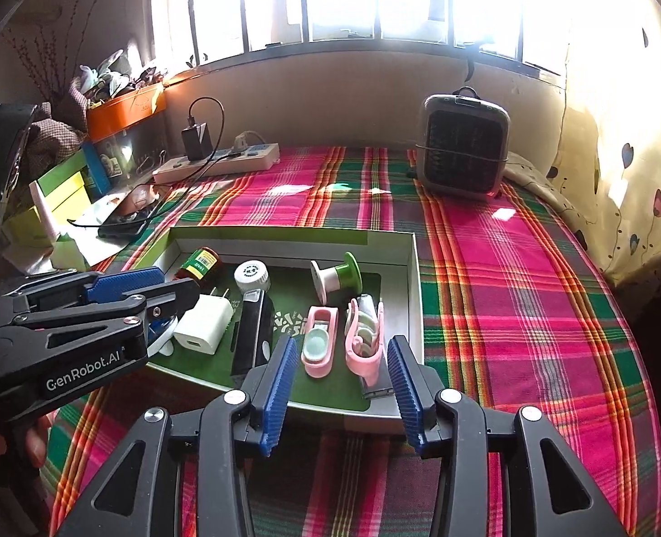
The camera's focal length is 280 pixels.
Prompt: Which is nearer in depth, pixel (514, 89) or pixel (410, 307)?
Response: Pixel (410, 307)

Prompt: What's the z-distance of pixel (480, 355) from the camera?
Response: 168 mm

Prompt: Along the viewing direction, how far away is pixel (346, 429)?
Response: 136 mm

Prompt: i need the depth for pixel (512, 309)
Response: 196 mm

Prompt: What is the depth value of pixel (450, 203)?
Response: 324 mm

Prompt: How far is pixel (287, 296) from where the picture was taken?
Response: 221 mm

